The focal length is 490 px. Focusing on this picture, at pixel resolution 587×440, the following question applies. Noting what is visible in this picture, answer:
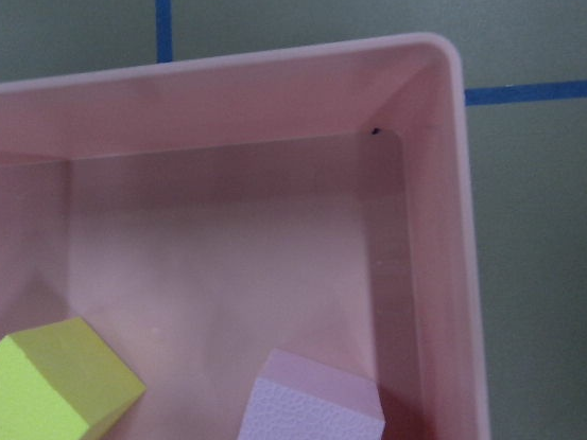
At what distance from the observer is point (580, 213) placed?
0.273 meters

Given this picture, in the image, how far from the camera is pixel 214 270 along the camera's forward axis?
0.290 m

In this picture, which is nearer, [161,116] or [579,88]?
[161,116]

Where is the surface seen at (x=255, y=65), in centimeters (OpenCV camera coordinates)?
(-1.5, -6.2, 19.4)

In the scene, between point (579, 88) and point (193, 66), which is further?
point (579, 88)

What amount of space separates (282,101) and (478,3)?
0.142 metres

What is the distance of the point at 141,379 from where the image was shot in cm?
29.1

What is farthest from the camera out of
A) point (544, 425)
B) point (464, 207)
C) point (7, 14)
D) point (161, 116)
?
point (7, 14)

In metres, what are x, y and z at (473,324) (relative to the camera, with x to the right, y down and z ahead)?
(0.066, 0.038, 0.180)

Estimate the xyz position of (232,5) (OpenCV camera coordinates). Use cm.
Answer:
(-3.8, -13.4, 30.2)

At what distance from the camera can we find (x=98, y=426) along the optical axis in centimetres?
25.0

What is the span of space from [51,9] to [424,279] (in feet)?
0.948

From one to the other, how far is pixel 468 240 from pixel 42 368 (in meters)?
0.203

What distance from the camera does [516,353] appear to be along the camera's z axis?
10.72 inches

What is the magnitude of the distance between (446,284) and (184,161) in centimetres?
16.9

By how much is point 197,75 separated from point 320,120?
8.3 centimetres

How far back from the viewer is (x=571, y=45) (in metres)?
0.278

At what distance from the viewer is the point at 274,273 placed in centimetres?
28.6

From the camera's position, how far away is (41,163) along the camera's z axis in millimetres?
307

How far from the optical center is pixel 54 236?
303 mm

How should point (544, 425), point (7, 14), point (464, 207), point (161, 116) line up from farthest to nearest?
point (7, 14)
point (544, 425)
point (161, 116)
point (464, 207)

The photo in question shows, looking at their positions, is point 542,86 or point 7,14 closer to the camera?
point 542,86

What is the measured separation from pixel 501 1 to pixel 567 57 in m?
0.050
